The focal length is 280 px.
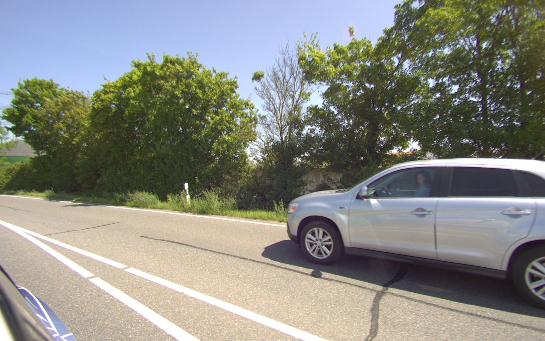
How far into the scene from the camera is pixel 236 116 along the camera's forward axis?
1360 centimetres

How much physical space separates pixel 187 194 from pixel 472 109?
35.0 feet

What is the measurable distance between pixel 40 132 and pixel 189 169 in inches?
544

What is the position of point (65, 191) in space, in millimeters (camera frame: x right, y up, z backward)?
(-14710, -1555, -20548)

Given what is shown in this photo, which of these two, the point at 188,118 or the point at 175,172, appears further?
the point at 175,172

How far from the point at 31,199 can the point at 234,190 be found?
1416cm

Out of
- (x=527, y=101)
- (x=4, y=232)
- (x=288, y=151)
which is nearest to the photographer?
(x=527, y=101)

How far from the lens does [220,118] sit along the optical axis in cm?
1270

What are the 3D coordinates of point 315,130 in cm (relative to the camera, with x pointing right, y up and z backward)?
(201, 158, -1194)

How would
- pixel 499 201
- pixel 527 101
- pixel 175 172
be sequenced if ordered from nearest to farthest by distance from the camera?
pixel 499 201 < pixel 527 101 < pixel 175 172

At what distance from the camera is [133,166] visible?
16246 mm

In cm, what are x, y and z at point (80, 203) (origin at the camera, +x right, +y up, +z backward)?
(-963, -169, -1450)

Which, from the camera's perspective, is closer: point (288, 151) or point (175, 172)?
point (288, 151)

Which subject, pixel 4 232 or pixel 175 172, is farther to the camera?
pixel 175 172

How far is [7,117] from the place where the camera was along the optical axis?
2020 cm

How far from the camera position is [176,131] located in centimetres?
1387

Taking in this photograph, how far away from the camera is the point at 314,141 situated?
33.1ft

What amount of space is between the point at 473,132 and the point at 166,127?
13.5 meters

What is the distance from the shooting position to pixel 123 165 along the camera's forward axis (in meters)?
16.9

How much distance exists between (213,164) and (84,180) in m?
11.3

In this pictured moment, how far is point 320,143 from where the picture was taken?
10.0 meters

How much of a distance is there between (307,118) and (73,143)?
1674cm

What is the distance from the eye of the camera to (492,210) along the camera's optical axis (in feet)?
10.2
